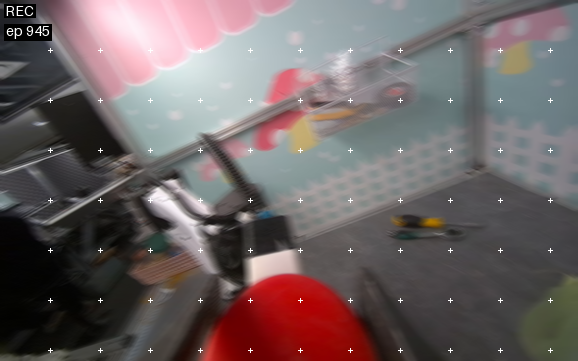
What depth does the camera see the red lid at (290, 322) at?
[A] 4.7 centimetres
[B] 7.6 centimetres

B

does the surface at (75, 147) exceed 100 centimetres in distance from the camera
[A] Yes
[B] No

B

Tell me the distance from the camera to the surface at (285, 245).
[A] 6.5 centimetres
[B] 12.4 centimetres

B

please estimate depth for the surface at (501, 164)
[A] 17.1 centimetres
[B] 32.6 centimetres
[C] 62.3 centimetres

C

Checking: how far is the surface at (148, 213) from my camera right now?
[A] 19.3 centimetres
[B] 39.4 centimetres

B

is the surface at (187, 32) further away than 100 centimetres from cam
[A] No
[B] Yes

A

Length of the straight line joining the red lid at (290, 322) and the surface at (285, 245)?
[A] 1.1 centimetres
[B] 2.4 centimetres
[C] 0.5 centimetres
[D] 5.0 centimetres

D

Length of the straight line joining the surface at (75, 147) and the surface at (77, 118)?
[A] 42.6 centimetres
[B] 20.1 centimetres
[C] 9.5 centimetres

C

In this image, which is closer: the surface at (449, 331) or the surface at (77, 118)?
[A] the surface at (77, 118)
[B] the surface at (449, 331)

B

